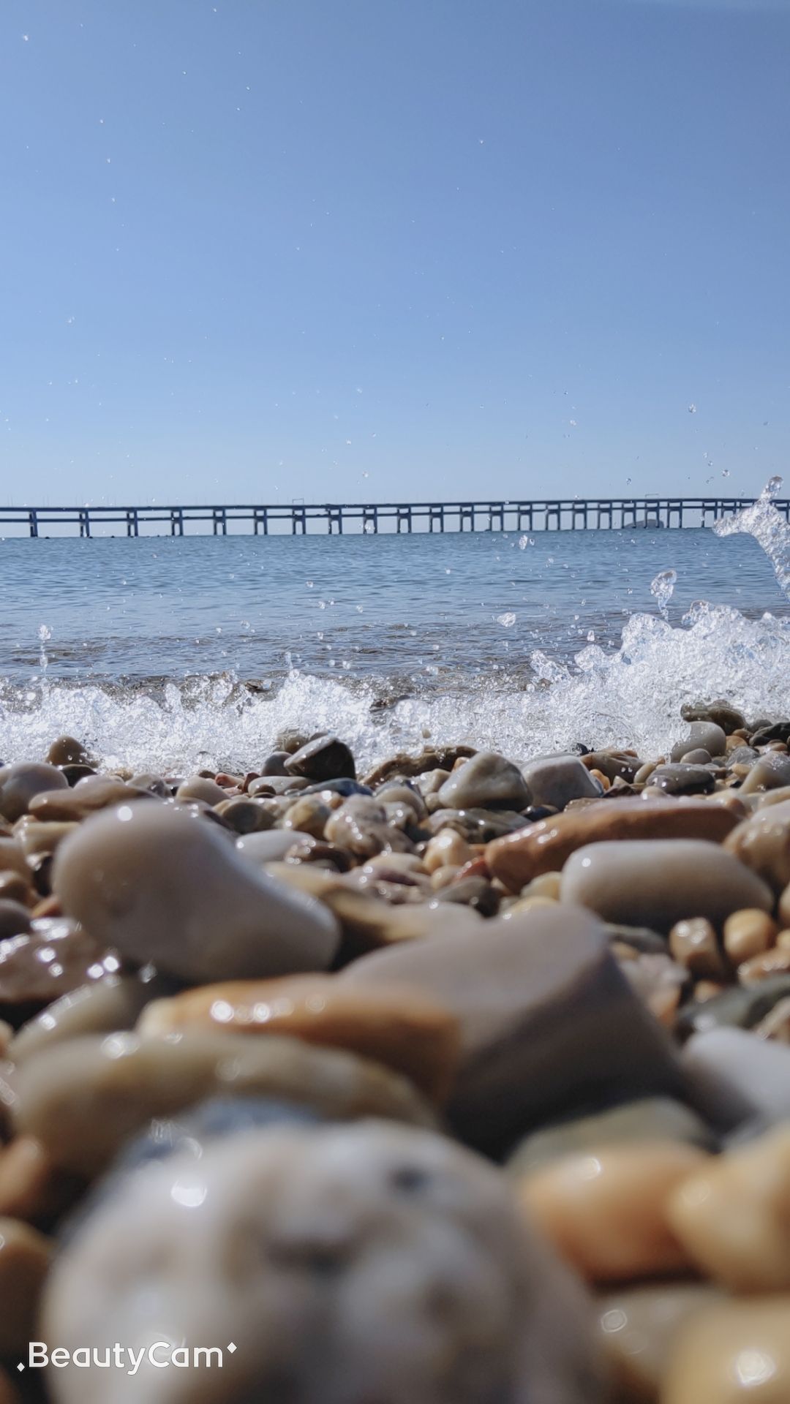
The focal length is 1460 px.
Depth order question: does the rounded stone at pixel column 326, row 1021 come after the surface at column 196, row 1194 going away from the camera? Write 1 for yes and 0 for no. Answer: 1
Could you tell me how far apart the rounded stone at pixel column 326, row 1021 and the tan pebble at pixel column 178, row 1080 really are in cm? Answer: 2.1 centimeters
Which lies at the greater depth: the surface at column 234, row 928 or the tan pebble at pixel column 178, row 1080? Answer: the surface at column 234, row 928
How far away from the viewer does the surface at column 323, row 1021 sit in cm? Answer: 19.1 centimeters
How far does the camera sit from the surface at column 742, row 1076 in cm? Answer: 20.7 centimeters
